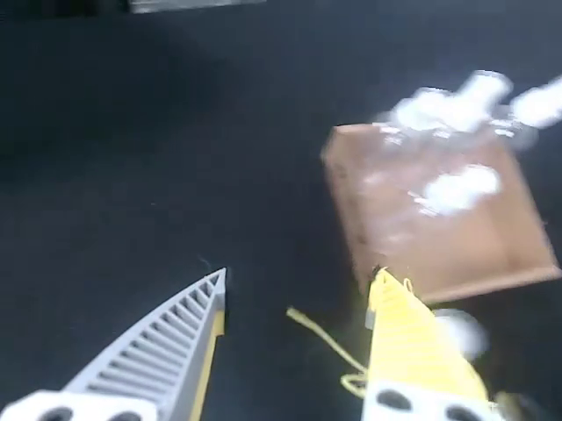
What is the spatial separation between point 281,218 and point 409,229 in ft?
0.385

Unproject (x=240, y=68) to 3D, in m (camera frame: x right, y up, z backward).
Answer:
(-0.028, 0.126, -0.371)

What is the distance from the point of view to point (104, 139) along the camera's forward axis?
1.108 feet

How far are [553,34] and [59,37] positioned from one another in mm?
506

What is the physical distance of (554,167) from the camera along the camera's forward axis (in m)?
0.398

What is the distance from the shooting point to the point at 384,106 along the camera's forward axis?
0.384 metres

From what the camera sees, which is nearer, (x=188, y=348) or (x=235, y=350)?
(x=188, y=348)

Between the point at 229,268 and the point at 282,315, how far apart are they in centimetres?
5.7

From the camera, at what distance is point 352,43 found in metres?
0.396

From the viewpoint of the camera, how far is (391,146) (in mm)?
353

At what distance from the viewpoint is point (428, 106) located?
32.2 cm

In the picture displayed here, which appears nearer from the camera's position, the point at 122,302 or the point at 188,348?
the point at 188,348

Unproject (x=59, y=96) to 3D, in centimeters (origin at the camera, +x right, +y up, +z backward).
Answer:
(-17.8, 9.1, -34.0)

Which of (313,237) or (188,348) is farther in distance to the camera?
(313,237)

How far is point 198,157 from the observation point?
1.135 feet

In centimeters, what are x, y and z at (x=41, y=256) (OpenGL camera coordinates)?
(-17.6, -4.0, -31.0)

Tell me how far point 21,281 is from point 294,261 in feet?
0.696

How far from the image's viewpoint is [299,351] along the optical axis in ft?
1.057

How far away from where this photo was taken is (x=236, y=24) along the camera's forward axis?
382 mm

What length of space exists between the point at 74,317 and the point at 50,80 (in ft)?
0.652

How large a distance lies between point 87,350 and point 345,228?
22.7 centimetres
